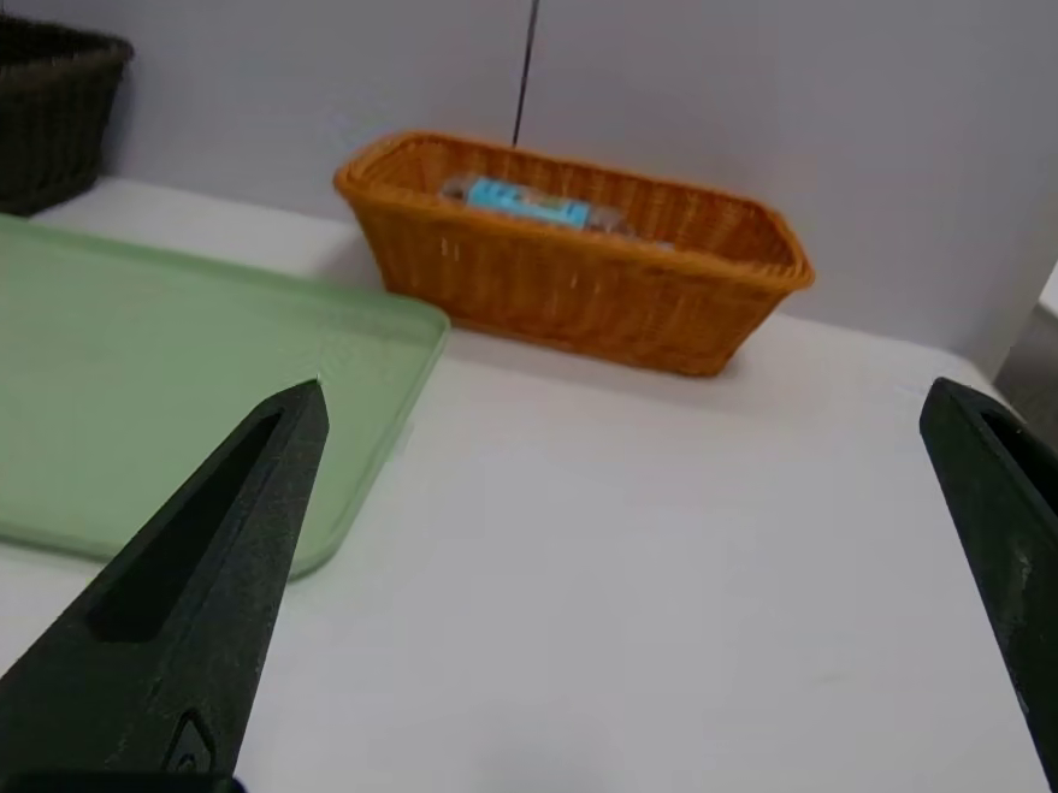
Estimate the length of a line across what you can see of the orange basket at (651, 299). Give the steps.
Physical span ≈ 25.3 cm
Opposite edges: (353, 210), (781, 300)
Span in the image = sqrt((781 - 353)^2 + (300 - 210)^2) = 437 px
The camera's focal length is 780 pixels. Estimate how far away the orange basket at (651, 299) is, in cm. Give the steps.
Depth = focal length * physical span / span in the image = 780 * 25.3 / 437 = 45.2 cm
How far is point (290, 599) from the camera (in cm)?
28.5
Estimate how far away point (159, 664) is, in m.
0.069
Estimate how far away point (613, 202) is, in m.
0.606
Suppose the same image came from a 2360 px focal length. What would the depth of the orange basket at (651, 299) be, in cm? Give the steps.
Depth = focal length * physical span / span in the image = 2360 * 25.3 / 437 = 136.6 cm
